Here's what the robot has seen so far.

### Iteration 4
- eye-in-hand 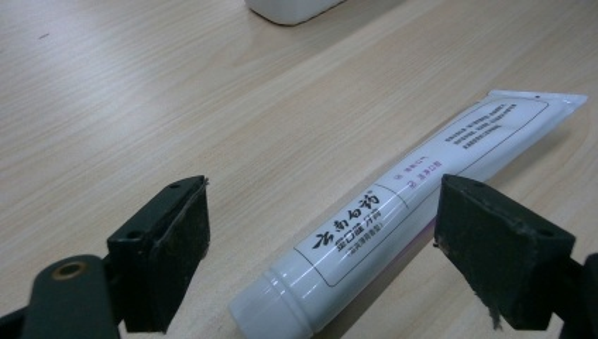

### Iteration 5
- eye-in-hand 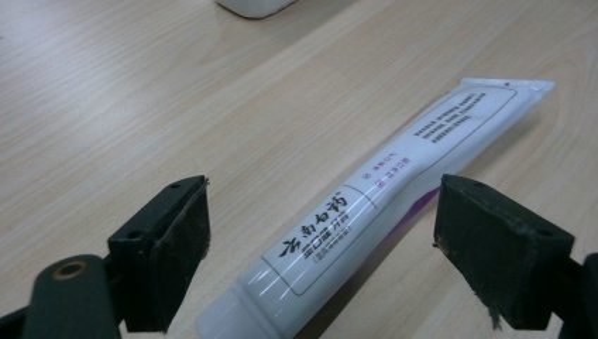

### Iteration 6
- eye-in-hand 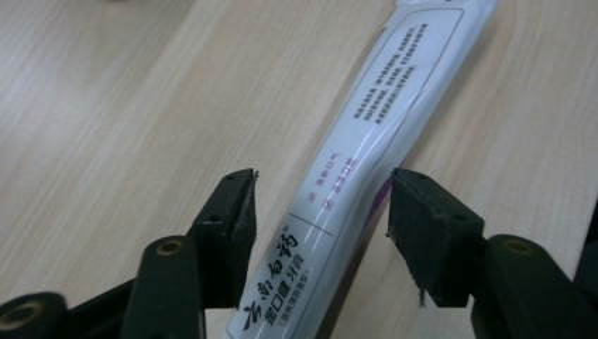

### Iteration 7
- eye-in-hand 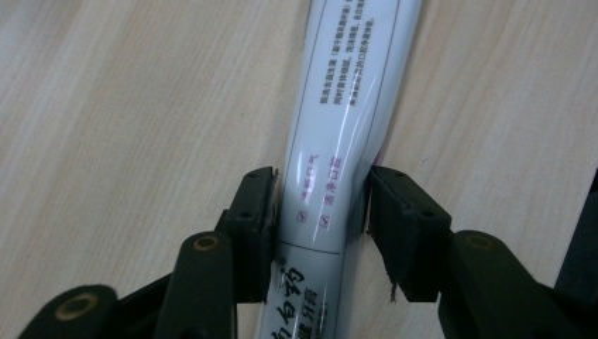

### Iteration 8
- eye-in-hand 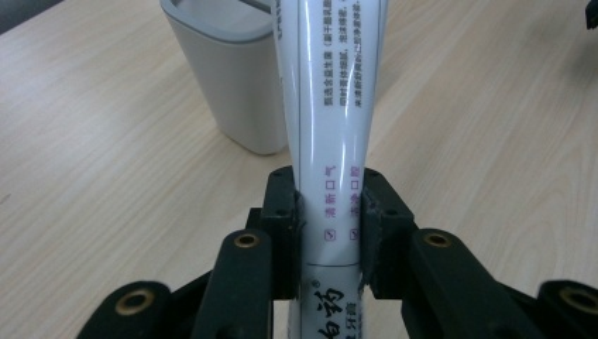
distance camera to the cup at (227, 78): 0.18m
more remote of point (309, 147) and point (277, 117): point (277, 117)
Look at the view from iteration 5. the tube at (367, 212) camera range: 0.12m
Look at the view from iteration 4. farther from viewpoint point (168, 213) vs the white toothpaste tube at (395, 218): the white toothpaste tube at (395, 218)
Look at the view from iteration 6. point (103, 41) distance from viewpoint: 0.18m
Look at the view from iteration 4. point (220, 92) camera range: 0.20m
